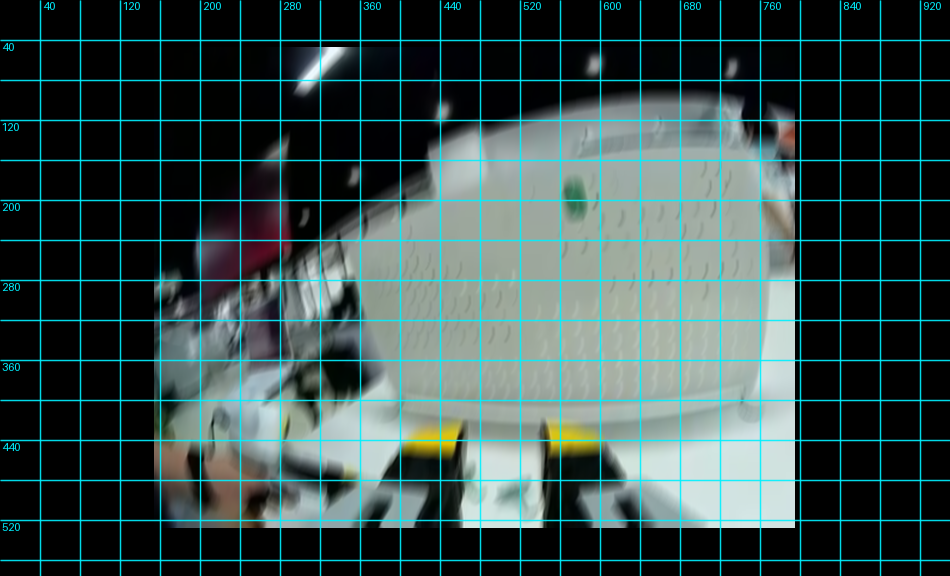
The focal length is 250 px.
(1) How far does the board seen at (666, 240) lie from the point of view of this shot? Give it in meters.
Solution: 0.23 metres, roughly.
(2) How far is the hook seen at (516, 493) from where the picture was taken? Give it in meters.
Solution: The hook seen at (516, 493) sits about 0.21 metres away.
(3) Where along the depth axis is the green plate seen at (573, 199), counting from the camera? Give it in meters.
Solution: I'd say 0.28 metres.
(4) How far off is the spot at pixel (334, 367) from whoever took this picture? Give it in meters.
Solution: Around 2.29 metres.
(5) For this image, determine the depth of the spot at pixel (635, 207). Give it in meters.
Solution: Approximately 0.24 metres.
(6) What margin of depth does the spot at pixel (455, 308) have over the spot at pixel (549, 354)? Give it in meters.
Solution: The gap is 0.06 metres.
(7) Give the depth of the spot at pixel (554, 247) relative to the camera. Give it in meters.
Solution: Its depth is about 0.30 metres.
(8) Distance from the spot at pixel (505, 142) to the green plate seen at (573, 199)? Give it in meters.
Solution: The distance is about 2.85 metres.
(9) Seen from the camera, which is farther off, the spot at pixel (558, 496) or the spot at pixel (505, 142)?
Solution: It's the spot at pixel (505, 142).
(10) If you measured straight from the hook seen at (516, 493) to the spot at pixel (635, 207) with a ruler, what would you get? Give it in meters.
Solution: Just about 0.36 metres.
